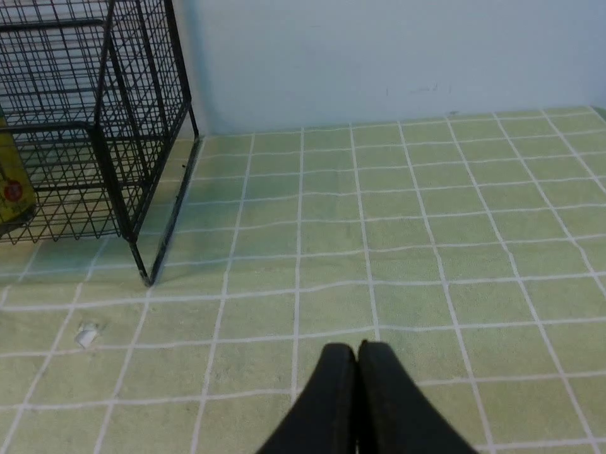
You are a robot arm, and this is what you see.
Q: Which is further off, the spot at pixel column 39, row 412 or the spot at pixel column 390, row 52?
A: That would be the spot at pixel column 390, row 52.
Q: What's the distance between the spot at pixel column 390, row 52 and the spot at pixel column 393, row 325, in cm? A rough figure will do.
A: About 30 cm apart.
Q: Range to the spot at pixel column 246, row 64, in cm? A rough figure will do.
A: Roughly 53 cm from the viewpoint.
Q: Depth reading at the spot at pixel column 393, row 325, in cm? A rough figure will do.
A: About 33 cm from the camera.
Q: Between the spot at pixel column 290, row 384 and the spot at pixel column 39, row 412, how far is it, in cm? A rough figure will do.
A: Around 13 cm.
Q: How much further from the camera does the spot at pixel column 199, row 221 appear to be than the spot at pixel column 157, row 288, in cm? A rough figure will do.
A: Something like 6 cm.
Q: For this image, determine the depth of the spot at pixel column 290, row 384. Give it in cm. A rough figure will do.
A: I'd say 30 cm.
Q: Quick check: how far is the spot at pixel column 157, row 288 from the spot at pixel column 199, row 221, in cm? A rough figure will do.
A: Estimated: 8 cm.
